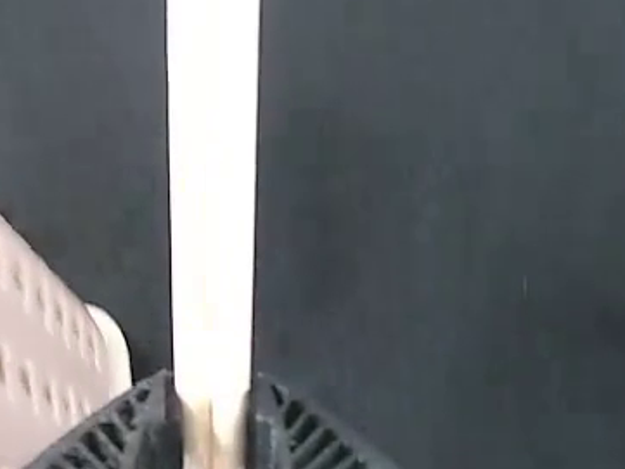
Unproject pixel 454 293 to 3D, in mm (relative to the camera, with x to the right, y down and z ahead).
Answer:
(50, 21, 282)

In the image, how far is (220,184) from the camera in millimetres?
112

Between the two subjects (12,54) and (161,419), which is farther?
(12,54)

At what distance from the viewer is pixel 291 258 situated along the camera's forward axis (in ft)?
0.96

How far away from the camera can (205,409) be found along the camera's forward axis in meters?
0.12

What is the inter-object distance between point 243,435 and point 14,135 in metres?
0.24

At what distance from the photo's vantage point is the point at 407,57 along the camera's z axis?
31.8 cm

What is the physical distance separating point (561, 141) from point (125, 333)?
175mm

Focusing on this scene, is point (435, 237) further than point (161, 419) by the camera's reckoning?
Yes

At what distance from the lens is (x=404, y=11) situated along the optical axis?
32.5cm

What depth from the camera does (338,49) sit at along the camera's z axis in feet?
1.06

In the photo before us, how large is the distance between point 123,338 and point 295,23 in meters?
0.14

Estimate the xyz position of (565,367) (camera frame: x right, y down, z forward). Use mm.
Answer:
(85, 45, 270)

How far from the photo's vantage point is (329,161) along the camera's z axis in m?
0.30

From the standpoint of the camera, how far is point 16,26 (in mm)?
340

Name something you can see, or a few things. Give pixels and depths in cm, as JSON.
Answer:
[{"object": "wooden chopstick", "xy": [212, 146], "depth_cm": 11.0}]

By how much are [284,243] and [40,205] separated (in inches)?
3.94
